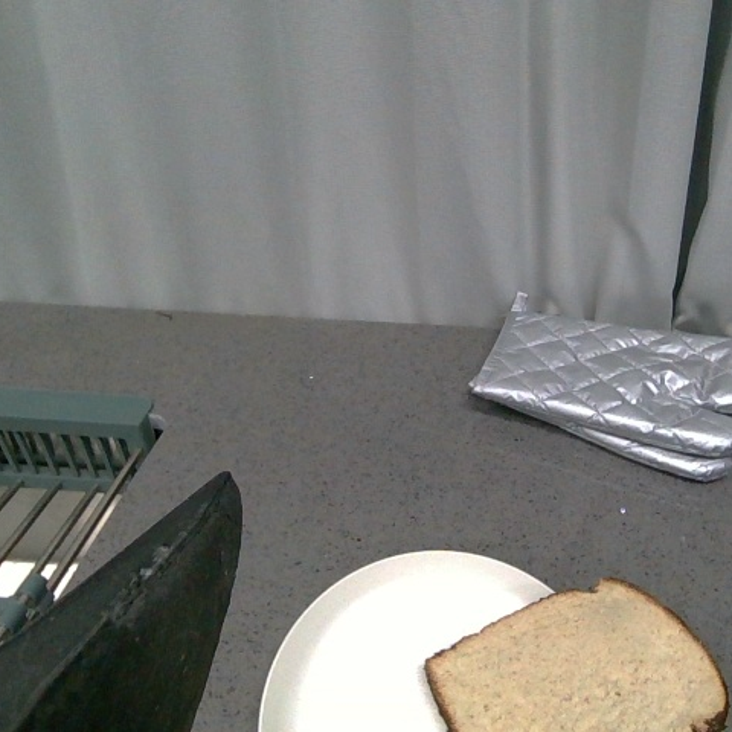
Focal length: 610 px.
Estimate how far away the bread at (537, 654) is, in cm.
32.2
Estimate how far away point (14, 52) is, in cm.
53.4
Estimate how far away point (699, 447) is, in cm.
46.3
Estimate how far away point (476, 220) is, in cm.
59.0
